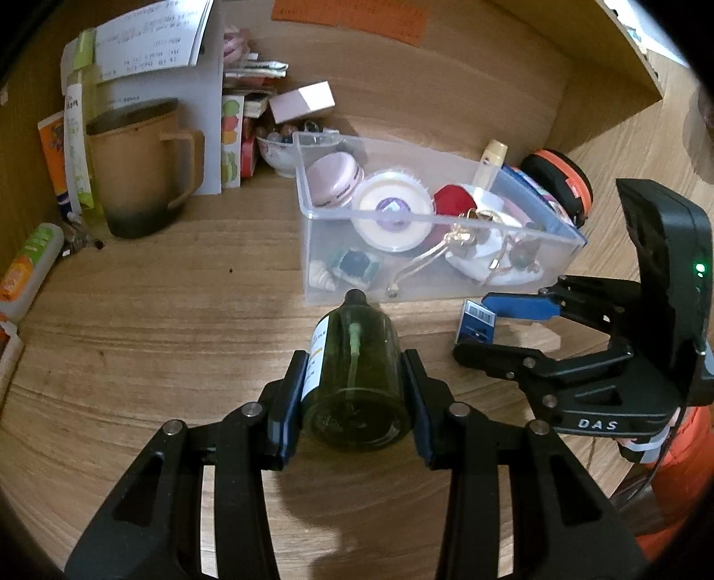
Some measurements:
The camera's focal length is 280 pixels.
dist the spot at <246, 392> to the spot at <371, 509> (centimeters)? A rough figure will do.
9
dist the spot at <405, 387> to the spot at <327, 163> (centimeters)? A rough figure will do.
20
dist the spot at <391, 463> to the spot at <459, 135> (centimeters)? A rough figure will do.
46
